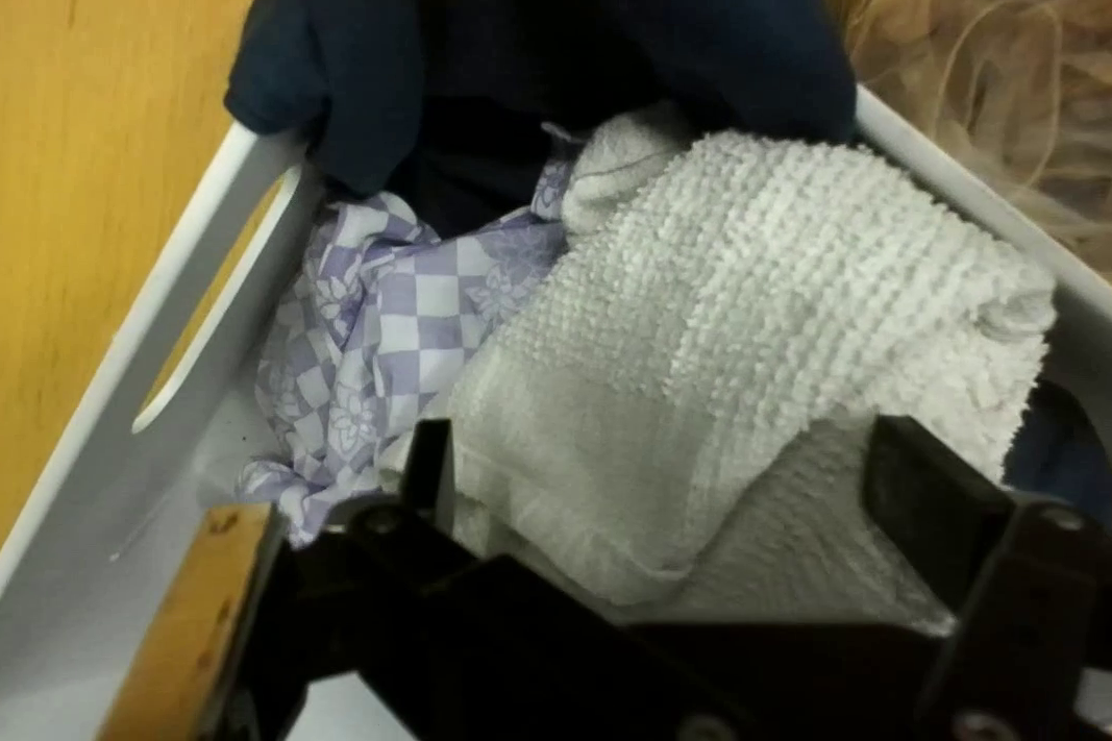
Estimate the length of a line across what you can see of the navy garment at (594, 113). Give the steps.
True size: about 13.1 cm
Edges: (232, 113), (854, 113)
Size in the image = 854 - 232 = 622 px
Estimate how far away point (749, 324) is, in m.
0.166
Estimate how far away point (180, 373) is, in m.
0.258
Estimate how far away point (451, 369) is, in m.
0.252
